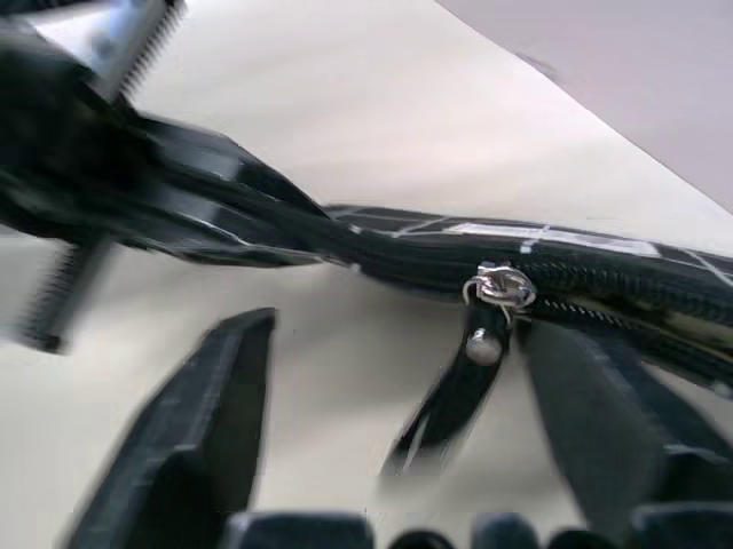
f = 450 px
<question>The spot at 68,30 is further than the zipper slider @ 501,287 by how much? No need to be exact. Answer in a sentence.</question>
<answer>Depth-wise, the spot at 68,30 exceeds the zipper slider @ 501,287 by 1 inch.</answer>
<question>The spot at 92,249 is further than the spot at 541,238 by how much? No need to be exact. Answer in a sentence.</question>
<answer>Depth-wise, the spot at 92,249 exceeds the spot at 541,238 by 1 inch.</answer>
<question>From the camera, how far is the spot at 706,305? No need to be exact. Answer in a sentence.</question>
<answer>The image puts the spot at 706,305 at a depth of 4 inches.</answer>
<question>The spot at 68,30 from the zipper slider @ 501,287, distance? No need to be exact. Reply in plain English.</question>
<answer>Straight-line distance, the spot at 68,30 to the zipper slider @ 501,287: 5 inches.</answer>
